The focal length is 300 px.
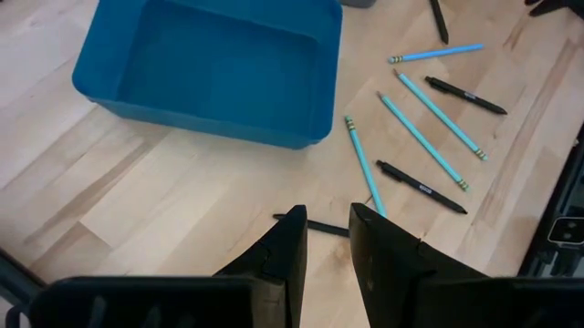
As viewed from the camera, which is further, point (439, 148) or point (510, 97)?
point (510, 97)

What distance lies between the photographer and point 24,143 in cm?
31.0

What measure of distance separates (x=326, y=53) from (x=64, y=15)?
1.051ft

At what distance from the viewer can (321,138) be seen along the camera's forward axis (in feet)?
1.060

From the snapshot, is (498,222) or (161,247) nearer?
(161,247)

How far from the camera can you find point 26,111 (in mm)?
317

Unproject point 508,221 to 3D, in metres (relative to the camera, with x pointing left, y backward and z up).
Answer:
(-0.307, -0.419, -0.079)

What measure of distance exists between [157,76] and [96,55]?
0.229ft

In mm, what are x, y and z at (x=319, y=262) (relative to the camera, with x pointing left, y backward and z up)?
(-30, -348, -113)

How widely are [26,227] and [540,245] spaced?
0.633 metres

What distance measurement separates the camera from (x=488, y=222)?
41.1 cm

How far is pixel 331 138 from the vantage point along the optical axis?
0.389m

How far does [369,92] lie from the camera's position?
1.371 feet

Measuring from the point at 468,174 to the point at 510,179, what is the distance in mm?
74

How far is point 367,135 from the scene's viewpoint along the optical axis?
1.316 ft

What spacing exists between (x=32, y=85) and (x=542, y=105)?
0.720 m

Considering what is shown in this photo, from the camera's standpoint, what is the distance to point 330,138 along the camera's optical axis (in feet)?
1.275

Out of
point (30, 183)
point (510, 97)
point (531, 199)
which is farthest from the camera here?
point (510, 97)

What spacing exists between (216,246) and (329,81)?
23.2 cm

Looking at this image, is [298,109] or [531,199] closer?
[298,109]

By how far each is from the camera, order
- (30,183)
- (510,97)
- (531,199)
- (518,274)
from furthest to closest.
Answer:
1. (510,97)
2. (531,199)
3. (518,274)
4. (30,183)

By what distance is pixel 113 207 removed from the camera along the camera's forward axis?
315 mm

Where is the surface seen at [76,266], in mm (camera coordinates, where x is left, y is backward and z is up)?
(221, -296, -101)
